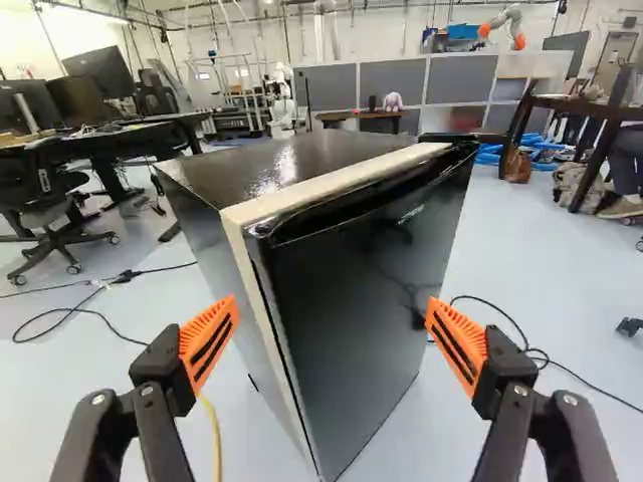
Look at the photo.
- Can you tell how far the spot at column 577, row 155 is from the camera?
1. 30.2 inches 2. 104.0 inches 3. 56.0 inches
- 2
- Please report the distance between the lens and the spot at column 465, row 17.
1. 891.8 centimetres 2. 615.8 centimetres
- 2
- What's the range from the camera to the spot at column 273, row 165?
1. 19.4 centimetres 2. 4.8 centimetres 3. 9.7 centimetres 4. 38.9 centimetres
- 4
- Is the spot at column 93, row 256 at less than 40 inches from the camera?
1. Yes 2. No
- 2
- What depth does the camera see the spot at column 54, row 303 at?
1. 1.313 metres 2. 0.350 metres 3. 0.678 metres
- 1
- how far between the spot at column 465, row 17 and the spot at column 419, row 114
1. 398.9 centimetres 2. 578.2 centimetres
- 2
